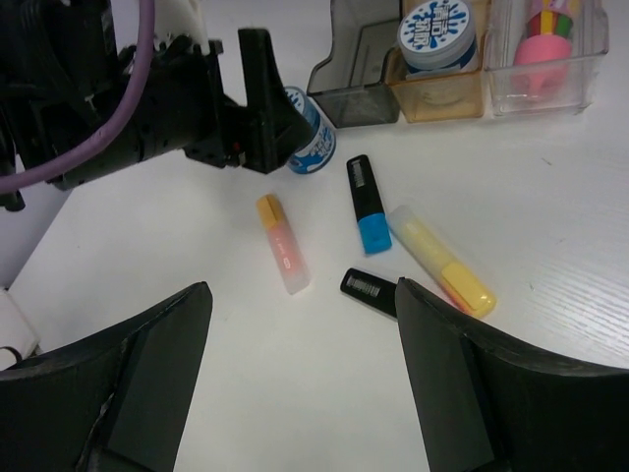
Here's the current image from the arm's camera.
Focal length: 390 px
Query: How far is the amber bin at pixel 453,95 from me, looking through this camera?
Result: Around 342 mm
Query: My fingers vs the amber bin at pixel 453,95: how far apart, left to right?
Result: Right: 128 mm
